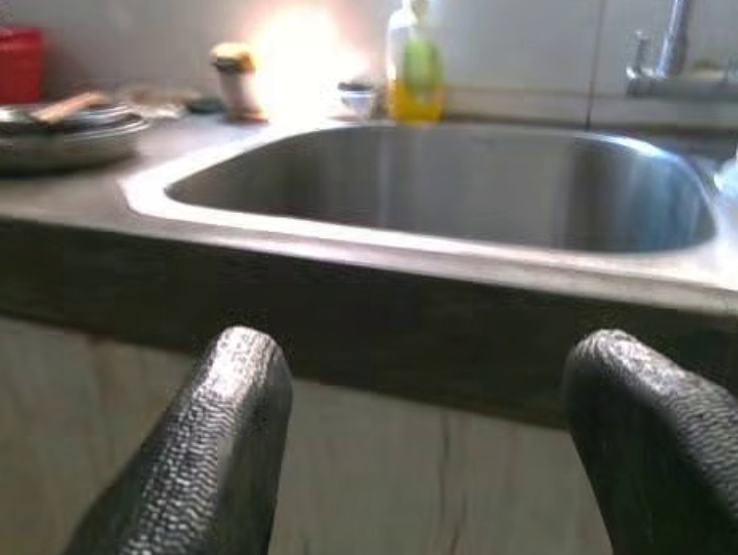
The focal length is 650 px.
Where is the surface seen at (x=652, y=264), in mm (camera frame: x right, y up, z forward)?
(160, 7, 366)

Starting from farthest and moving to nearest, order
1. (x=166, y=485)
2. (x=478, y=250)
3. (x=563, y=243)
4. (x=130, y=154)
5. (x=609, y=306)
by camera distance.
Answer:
(x=563, y=243), (x=130, y=154), (x=478, y=250), (x=609, y=306), (x=166, y=485)

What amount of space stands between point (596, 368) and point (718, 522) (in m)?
0.033

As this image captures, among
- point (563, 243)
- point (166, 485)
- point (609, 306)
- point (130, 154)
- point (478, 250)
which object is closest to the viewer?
point (166, 485)

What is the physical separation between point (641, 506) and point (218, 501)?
0.165 feet

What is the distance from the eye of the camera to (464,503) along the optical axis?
1.376 feet

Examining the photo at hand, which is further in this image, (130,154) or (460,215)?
(460,215)

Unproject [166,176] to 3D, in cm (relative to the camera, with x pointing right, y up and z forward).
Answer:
(-17.5, 8.7, 56.9)

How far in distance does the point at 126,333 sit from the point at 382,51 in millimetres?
591

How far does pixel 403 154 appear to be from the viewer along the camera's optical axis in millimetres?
856

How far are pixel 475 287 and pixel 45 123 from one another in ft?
1.361

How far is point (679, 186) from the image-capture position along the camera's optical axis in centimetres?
62.2

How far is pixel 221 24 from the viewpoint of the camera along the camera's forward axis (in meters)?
0.970

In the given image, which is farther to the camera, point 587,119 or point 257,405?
point 587,119

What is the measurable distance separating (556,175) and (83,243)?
0.562 metres

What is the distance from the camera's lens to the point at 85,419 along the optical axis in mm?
535

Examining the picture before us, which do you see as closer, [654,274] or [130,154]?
[654,274]

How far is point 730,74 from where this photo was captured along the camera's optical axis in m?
0.668

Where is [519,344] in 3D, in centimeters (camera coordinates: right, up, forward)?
(8.1, -3.6, 34.6)

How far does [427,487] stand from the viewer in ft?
1.394

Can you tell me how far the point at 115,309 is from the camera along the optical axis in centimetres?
44.7

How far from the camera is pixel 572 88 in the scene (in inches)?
32.51

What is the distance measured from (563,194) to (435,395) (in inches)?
19.28
